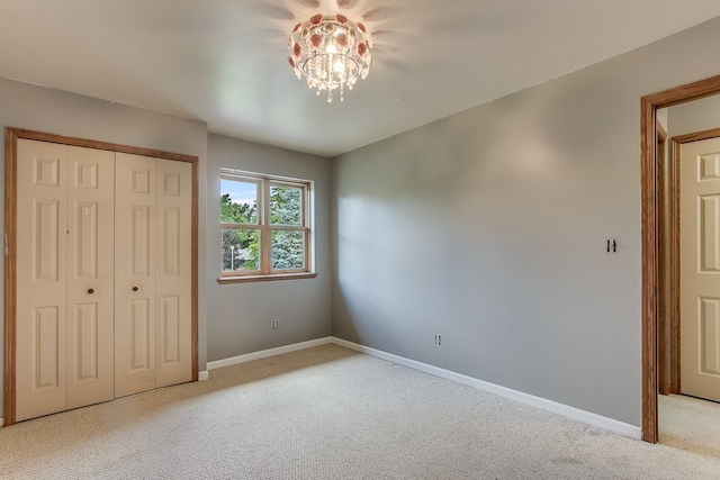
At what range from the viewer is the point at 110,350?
3.09m

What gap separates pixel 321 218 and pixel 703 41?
392cm

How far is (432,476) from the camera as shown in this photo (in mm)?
2020

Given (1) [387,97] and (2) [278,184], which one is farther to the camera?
(2) [278,184]

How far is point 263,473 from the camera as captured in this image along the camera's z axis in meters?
2.04

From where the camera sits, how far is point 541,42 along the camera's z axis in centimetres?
225

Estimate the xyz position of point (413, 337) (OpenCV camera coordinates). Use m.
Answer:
(0.57, 1.05, 3.89)

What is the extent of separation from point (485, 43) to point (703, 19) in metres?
1.20

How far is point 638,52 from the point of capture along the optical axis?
7.75 feet

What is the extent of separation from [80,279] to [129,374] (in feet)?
3.05

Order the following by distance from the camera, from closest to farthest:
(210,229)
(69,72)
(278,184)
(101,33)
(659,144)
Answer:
(101,33)
(69,72)
(659,144)
(210,229)
(278,184)

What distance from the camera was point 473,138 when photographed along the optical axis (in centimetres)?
333

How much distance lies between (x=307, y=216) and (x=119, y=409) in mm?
2916

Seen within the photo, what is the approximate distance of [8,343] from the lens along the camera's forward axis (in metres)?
2.64

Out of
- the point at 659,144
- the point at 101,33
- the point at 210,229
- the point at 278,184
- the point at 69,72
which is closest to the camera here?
the point at 101,33

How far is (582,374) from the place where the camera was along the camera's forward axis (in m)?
2.63

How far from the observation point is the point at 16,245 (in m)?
2.68

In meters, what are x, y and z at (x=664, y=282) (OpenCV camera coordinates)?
(2.71, 0.38, 3.23)

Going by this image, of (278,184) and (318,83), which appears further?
(278,184)

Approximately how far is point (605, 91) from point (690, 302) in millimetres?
2085

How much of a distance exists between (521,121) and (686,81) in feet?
3.35

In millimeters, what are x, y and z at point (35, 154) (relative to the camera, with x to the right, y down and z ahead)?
(-2481, -654, 2773)

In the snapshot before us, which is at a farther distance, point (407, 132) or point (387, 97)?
point (407, 132)
